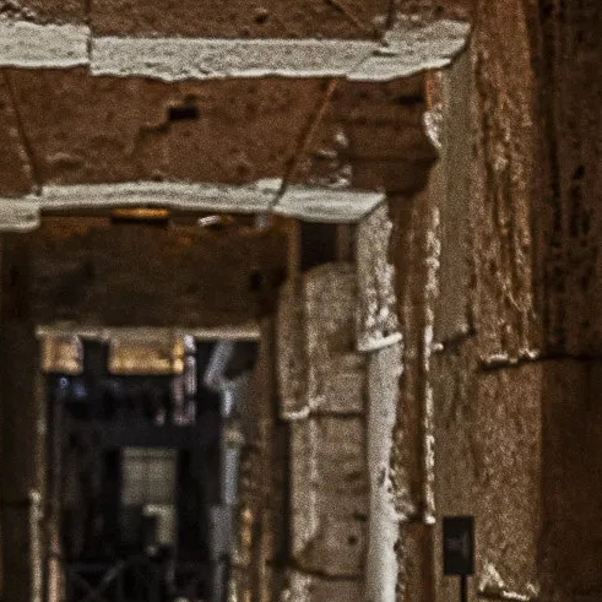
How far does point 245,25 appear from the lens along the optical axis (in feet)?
19.0

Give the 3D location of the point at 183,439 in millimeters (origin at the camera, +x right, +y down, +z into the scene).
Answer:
(-1615, 1903, 27170)

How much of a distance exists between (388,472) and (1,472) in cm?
456

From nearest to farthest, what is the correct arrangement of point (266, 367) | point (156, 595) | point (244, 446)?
point (266, 367)
point (244, 446)
point (156, 595)

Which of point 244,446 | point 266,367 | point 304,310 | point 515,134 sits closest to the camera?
point 515,134

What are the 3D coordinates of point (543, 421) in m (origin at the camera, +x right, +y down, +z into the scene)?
(0.64, 0.32, 5.30)

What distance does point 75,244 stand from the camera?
43.9 ft

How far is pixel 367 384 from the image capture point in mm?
10466

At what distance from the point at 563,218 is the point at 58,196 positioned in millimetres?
4242

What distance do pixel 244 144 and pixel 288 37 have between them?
10.2 ft

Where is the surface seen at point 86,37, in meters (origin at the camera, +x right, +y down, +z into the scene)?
(-0.63, -0.77, 5.83)

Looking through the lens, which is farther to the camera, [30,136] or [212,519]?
[212,519]

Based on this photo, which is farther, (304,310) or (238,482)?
(238,482)

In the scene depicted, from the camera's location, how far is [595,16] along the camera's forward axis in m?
5.44

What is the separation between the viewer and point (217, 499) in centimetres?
2493

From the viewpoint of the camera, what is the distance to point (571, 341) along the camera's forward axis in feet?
17.4

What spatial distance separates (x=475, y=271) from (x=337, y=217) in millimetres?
3771

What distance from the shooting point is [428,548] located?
872 cm

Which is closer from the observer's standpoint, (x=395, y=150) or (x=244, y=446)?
(x=395, y=150)

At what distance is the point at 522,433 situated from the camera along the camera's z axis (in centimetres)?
546

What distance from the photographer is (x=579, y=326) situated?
209 inches

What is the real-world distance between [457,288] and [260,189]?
2.82 meters

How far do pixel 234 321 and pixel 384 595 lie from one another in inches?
165
